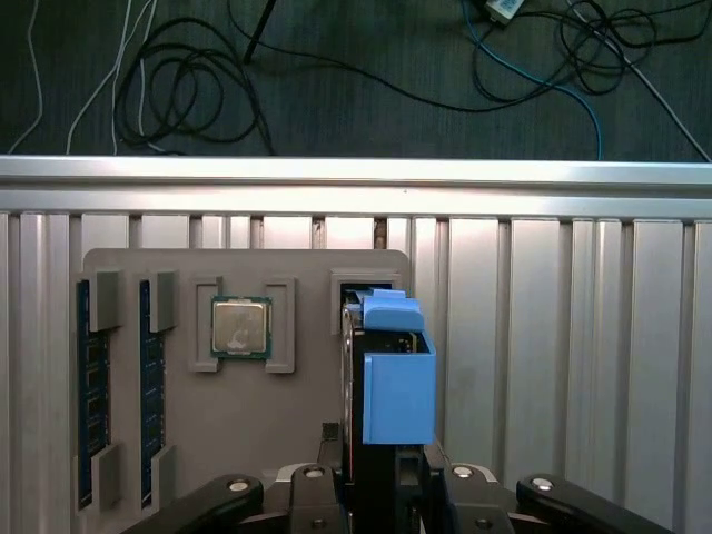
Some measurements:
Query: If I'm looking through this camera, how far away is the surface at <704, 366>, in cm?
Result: About 28.3 centimeters from the camera.
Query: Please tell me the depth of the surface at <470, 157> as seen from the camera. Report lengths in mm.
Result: I'd say 1107 millimeters.
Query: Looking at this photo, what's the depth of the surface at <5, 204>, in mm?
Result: 284 millimeters.
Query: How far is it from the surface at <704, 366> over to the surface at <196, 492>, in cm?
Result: Estimated: 32.2 centimeters.
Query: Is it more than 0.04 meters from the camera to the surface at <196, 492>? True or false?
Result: True
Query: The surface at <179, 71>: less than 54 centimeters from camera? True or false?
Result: False
